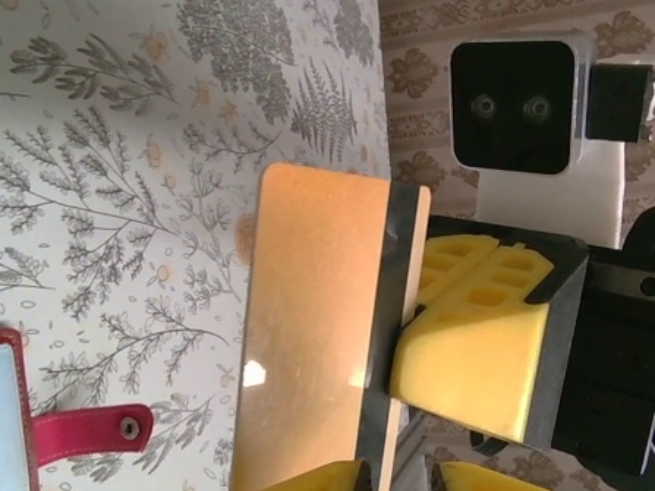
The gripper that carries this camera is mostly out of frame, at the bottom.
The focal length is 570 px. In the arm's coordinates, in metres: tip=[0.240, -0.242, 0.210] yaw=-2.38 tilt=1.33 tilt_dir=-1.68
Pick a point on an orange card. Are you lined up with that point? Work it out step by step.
Orange card: at (314, 351)
Spot straight below the gripper: (267, 482)
Offset right in the picture ≈ 0.001 m
Offset up in the picture ≈ 0.023 m
Picture right, in the arm's axes = (cos(yaw), sin(yaw)) = (cos(-2.38), sin(-2.38)) = (-0.724, -0.690)
Picture up, in the arm's axes = (-sin(yaw), cos(yaw)) = (0.690, -0.724)
Move = offset right × picture right + offset up × picture up = 0.001 × (-0.724, -0.690) + 0.023 × (0.690, -0.724) = (0.015, -0.017) m
Goal = tip + move = (0.240, -0.242) + (0.015, -0.017) = (0.255, -0.259) m
Length of the move = √(0.015² + (-0.017)²) = 0.023 m
Lined up (within 0.02 m)? 0.023 ≥ 0.02, so no
